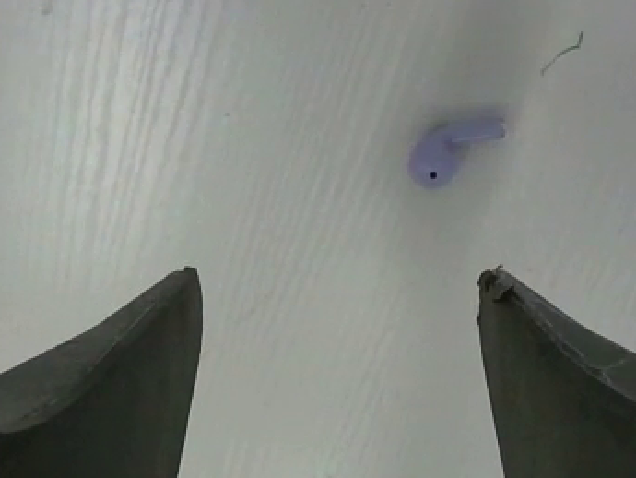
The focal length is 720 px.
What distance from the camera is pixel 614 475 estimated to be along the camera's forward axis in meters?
0.076

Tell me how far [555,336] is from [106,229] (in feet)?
0.607

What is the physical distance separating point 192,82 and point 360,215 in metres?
0.070

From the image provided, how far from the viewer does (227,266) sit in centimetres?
25.3

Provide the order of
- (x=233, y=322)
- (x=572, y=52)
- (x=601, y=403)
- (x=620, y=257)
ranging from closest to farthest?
(x=601, y=403) < (x=572, y=52) < (x=620, y=257) < (x=233, y=322)

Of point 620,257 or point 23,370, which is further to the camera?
point 620,257

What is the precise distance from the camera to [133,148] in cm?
24.1

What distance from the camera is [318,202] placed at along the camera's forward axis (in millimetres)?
241

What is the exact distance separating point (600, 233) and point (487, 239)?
37 millimetres

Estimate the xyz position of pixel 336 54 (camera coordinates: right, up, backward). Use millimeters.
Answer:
(6, 58, -222)

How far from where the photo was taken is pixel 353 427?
0.272 m

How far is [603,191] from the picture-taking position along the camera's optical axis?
8.99 inches

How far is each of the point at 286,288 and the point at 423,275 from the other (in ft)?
0.156

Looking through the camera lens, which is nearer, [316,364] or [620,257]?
[620,257]

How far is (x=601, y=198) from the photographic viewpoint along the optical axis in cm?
22.9

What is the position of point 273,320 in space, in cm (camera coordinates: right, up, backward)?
(-1.5, -2.8, -25.8)

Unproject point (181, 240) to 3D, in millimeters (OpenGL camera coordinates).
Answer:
(-47, 0, -251)

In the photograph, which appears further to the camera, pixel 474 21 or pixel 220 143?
pixel 220 143

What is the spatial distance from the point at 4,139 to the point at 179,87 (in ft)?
0.211

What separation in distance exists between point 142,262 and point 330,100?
3.48 inches

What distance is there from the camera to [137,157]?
24.2 centimetres

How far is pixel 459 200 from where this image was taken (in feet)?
0.771

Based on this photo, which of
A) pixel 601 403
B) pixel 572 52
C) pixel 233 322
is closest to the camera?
pixel 601 403
